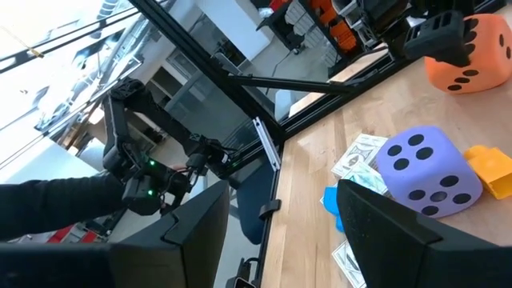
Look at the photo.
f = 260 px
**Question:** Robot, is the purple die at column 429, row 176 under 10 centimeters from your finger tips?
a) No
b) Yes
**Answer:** a)

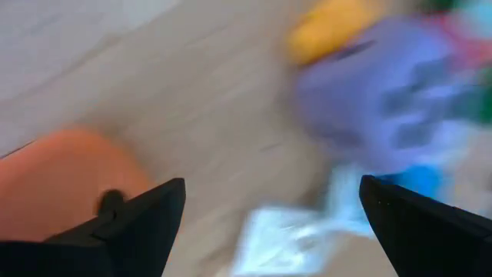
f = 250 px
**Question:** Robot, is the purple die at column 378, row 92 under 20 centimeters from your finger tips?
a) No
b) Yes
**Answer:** b)

